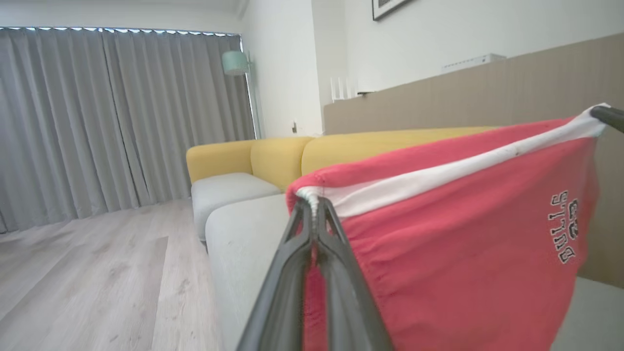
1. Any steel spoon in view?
no
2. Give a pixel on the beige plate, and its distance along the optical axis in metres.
not visible
